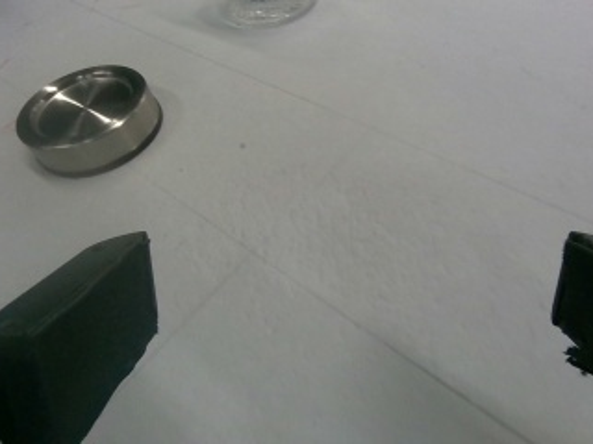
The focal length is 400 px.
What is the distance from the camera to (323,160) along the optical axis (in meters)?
0.21

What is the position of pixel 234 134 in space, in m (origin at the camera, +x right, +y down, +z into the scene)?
(-0.034, -0.049, 0.225)

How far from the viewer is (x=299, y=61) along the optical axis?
0.26 meters

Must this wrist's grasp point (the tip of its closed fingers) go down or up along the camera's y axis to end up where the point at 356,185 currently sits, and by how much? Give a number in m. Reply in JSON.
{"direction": "up", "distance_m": 0.026}

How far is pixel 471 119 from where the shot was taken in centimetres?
21.1

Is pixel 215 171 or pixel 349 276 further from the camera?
pixel 215 171

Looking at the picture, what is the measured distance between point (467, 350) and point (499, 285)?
0.03 metres

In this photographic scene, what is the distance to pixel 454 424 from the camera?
0.13m

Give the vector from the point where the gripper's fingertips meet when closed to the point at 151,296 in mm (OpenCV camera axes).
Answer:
(-45, 7, -25)

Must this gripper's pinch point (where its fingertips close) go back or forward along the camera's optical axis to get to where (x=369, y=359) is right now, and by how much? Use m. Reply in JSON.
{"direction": "forward", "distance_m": 0.035}

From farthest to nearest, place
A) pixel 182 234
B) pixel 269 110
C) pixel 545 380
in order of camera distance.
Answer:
pixel 269 110 > pixel 182 234 > pixel 545 380

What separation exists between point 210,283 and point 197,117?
4.34 inches

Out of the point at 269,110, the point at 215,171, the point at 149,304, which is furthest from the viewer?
the point at 269,110

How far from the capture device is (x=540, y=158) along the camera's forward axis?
0.627 ft

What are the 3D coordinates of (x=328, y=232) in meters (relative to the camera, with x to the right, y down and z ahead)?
(0.015, 0.005, 0.181)

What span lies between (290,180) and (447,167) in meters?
0.08

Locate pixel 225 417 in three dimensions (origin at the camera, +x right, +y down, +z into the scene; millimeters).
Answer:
(-25, 69, 142)

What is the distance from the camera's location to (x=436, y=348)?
146 mm

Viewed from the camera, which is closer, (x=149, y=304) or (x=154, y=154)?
(x=149, y=304)

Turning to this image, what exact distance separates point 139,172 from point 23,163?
74 millimetres

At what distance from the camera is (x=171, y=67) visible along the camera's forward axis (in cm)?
27.1

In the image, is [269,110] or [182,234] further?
[269,110]

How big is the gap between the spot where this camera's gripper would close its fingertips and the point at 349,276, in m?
0.06

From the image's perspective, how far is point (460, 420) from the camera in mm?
132

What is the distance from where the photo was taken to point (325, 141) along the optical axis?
0.700ft

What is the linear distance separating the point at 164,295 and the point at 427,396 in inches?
4.39

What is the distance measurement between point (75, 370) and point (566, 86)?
0.856 ft
